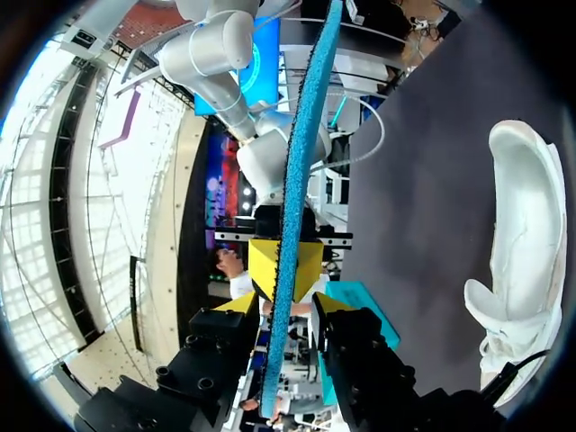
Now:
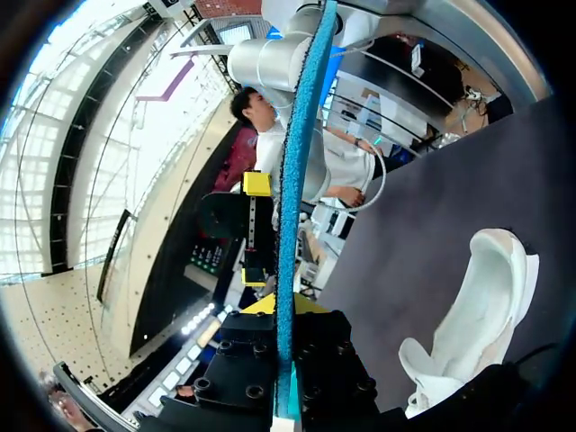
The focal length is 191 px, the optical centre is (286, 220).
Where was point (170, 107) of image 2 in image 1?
[135, 143]
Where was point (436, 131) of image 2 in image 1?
[398, 70]
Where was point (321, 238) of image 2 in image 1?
[324, 210]
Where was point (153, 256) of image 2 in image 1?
[174, 289]
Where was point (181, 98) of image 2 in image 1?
[142, 131]
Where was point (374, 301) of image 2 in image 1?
[401, 253]
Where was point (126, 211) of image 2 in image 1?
[132, 257]
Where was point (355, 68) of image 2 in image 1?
[297, 38]
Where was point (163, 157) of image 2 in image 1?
[147, 193]
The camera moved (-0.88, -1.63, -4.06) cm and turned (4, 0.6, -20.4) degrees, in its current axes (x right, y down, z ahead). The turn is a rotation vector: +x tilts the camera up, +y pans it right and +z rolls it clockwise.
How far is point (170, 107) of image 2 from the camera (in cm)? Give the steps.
In image 1: (135, 143)
Lens distortion: too large to triangulate
Depth by eye ≈ 357.5 cm
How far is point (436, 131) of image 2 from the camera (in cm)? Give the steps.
In image 1: (398, 70)
Lens distortion: too large to triangulate
Depth by eye ≈ 136.1 cm
